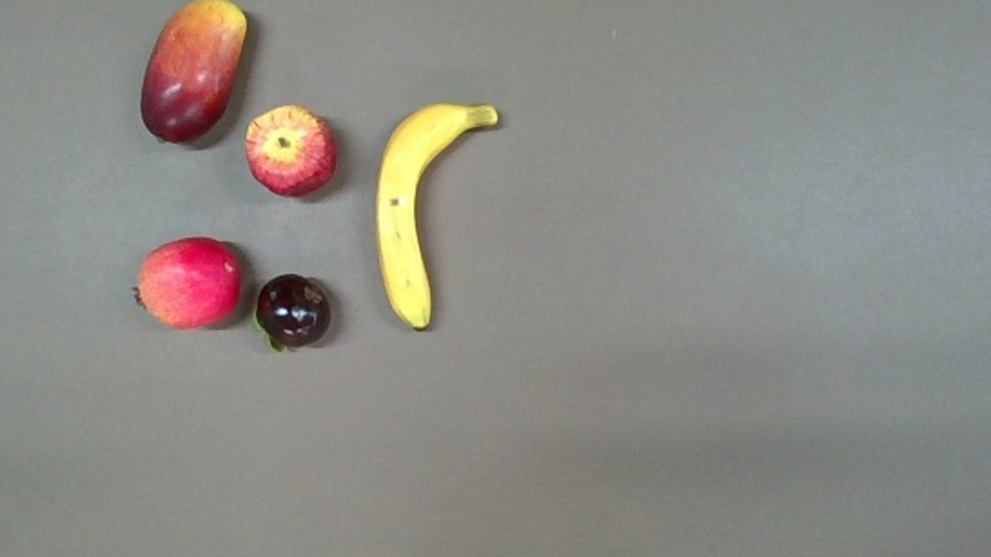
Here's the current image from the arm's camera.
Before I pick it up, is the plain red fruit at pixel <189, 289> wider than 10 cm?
nope
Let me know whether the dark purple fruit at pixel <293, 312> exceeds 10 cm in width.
nope
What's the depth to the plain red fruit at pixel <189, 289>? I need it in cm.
55.2
